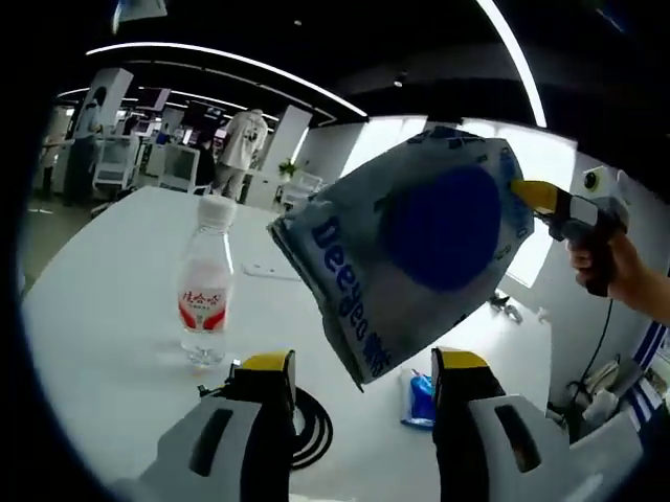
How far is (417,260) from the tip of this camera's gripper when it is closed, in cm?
6.3

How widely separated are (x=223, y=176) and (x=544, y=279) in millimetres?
3606

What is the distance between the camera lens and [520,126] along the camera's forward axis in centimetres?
181.0

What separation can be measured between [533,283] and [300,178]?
3293 millimetres

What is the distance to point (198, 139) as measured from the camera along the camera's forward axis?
5.334ft

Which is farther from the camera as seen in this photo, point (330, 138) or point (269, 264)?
point (330, 138)

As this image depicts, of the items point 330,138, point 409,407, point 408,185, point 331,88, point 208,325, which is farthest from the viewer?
point 330,138

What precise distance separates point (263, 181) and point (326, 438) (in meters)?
3.147

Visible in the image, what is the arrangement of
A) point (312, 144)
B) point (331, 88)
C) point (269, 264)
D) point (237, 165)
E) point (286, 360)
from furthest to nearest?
1. point (312, 144)
2. point (331, 88)
3. point (237, 165)
4. point (269, 264)
5. point (286, 360)

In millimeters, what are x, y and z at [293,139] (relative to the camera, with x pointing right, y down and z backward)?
(-1598, -2992, -4867)

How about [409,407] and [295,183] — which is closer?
[409,407]

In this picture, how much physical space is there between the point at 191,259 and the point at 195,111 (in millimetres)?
3340

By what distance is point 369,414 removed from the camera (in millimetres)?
214

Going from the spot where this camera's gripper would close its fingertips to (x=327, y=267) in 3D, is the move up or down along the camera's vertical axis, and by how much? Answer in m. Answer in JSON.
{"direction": "up", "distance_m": 0.046}

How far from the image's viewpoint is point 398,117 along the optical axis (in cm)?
345.0

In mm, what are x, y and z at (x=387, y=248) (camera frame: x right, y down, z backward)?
(17, -5, -123)

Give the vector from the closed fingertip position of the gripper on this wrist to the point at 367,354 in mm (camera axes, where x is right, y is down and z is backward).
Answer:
(9, 9, -4)

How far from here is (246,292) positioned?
345mm

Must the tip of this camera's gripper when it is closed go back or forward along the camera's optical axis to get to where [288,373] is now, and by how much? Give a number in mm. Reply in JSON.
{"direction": "back", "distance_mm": 36}

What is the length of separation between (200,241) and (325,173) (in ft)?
17.056

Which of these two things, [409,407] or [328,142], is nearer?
[409,407]

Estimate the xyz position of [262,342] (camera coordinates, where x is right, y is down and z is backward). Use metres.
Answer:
(-0.126, 0.112, -0.260)

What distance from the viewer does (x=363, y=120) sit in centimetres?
423.3

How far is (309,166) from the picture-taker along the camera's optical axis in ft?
18.272

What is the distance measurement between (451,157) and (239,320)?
0.317 meters

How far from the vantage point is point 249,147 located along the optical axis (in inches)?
81.66

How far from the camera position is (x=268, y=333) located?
0.926ft
